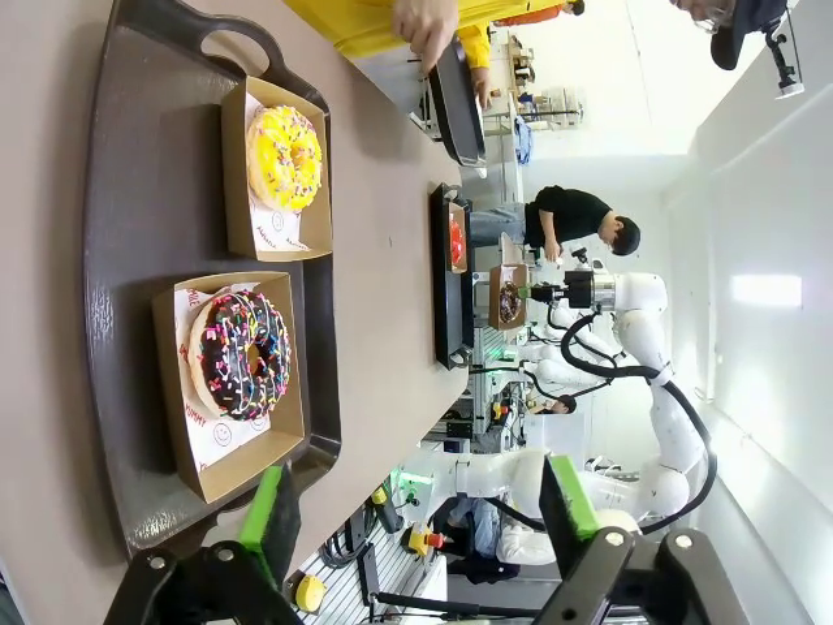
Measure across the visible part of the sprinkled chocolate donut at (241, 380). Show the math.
Actual size ≈ 8.8 cm
Opposite edges: (226, 294), (253, 418)
Size in pixels = √((253 - 226)² + (418 - 294)²) = 127 px
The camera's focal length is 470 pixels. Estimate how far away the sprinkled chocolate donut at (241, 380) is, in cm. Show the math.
Distance from the camera = focal length × actual size / size in pixels = 470 × 8.8 / 127 = 32.6 cm
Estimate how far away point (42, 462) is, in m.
0.19
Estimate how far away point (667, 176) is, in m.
4.11
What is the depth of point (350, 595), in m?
0.86
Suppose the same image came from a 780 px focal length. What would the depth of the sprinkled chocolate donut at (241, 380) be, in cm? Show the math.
Distance from the camera = focal length × actual size / size in pixels = 780 × 8.8 / 127 = 54.0 cm
